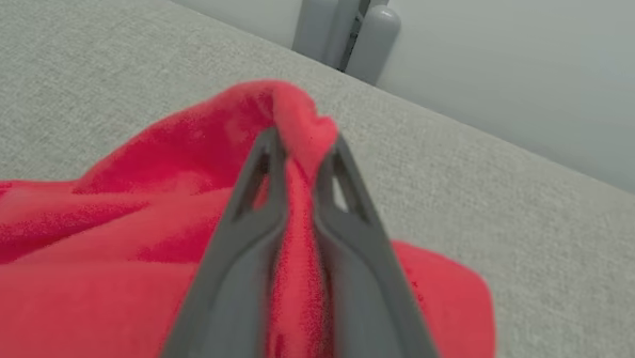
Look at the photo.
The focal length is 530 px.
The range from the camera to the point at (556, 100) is 44 cm.
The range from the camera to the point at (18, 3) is 27 cm.
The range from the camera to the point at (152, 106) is 25 cm.
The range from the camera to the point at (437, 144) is 28 cm.
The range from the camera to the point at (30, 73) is 24 cm.
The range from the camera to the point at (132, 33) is 28 cm.
